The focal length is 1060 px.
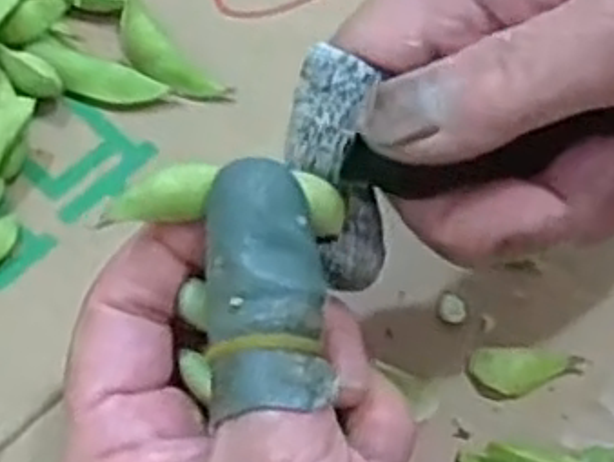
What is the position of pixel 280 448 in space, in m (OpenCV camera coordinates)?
(-0.005, 0.038, 0.185)

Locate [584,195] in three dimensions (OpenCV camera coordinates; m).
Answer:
(0.058, -0.008, 0.227)

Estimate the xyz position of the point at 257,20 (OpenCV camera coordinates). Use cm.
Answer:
(-1.6, -6.7, 33.6)

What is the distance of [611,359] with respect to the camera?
278mm

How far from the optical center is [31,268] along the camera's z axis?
29.2cm

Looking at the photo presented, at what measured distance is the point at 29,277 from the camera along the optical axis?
0.291 meters

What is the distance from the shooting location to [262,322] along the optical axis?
0.651 ft

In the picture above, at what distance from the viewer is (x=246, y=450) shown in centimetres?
18.8

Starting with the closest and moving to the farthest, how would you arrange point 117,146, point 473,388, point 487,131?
point 487,131
point 473,388
point 117,146

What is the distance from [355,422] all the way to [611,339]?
9.0 centimetres

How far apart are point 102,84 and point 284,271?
0.452ft

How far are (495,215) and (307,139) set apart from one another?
0.042 m

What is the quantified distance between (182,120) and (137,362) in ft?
0.387

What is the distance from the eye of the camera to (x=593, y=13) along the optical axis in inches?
7.78

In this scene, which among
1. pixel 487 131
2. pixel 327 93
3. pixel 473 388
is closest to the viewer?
pixel 487 131

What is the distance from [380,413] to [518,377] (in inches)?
2.42

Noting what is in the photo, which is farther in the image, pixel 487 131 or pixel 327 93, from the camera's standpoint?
pixel 327 93

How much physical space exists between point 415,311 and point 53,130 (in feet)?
0.397

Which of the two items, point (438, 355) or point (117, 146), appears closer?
point (438, 355)

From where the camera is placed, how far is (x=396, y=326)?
28.2cm

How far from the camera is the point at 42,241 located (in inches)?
11.68

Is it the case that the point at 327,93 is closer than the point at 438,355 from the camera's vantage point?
Yes

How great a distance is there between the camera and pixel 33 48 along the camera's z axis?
320 mm
